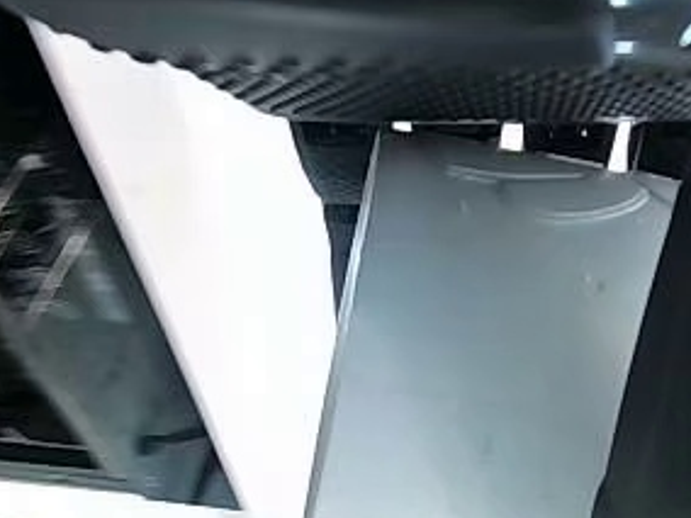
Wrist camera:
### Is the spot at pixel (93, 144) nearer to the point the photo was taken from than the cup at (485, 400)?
No.

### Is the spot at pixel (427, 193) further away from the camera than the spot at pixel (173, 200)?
No.

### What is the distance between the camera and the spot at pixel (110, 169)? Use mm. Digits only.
267

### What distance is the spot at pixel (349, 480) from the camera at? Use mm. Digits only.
97

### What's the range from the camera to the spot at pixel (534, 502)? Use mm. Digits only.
90

